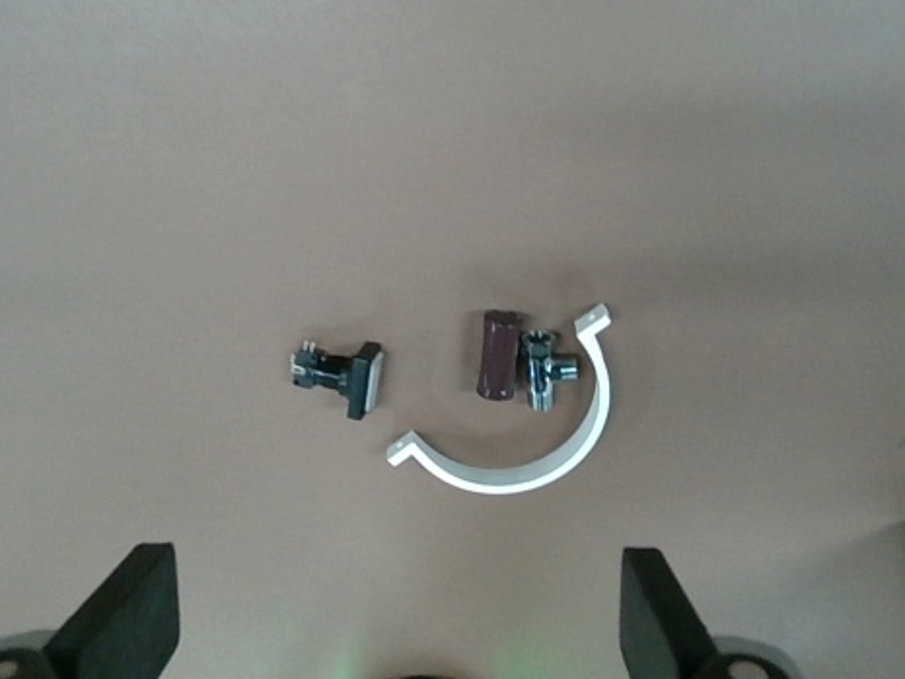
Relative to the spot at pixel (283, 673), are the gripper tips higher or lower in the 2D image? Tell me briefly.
In the 2D image, the gripper tips appear higher than the spot at pixel (283, 673).
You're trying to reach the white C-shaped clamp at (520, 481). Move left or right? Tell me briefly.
I'm going with right.
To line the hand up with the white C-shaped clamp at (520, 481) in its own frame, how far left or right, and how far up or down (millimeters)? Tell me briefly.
Go 67 mm to the right and 111 mm down.
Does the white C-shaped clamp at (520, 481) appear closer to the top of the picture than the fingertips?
Yes.
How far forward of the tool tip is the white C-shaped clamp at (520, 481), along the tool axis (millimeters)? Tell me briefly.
That'd be 411 mm.
